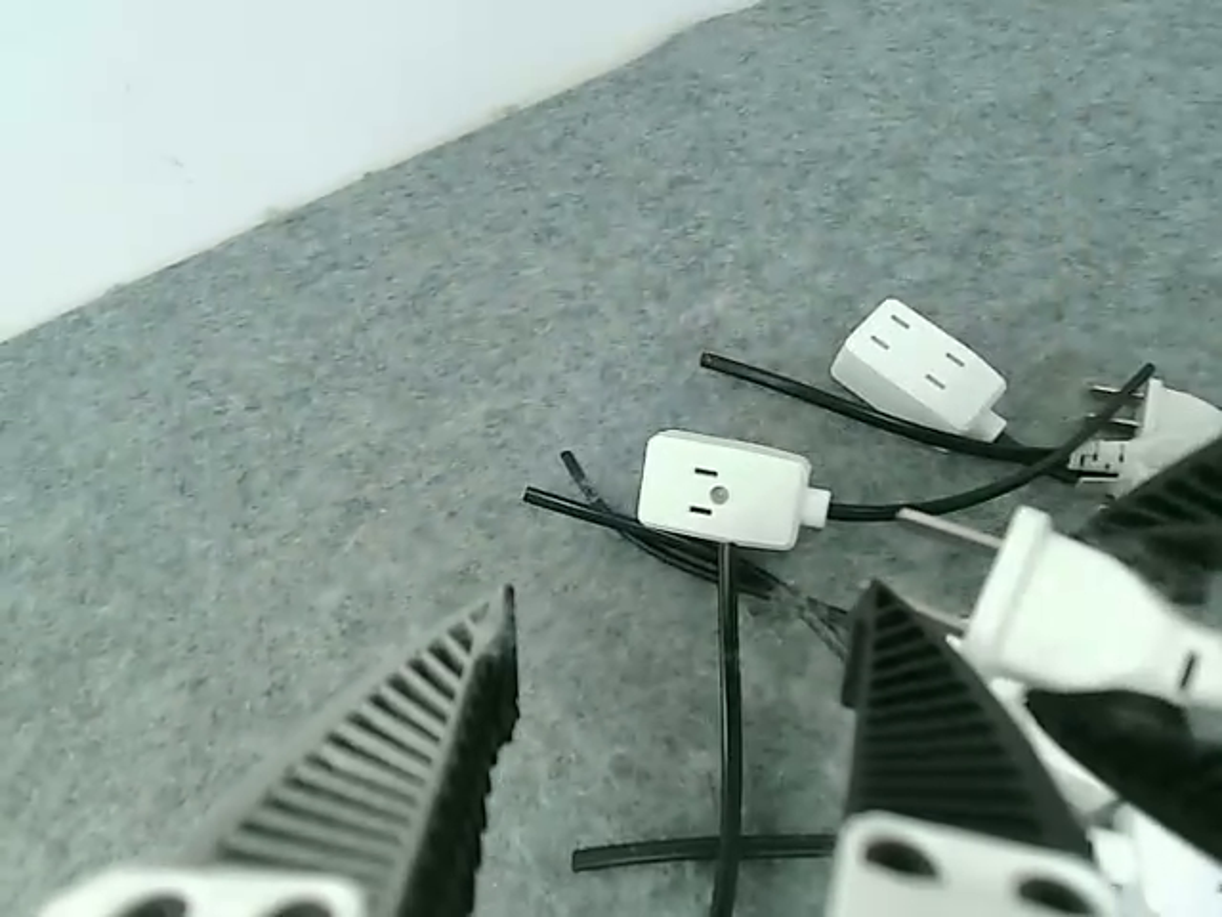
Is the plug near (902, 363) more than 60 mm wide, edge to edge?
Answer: No
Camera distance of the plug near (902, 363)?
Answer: 281 mm
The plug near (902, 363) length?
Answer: 57 mm
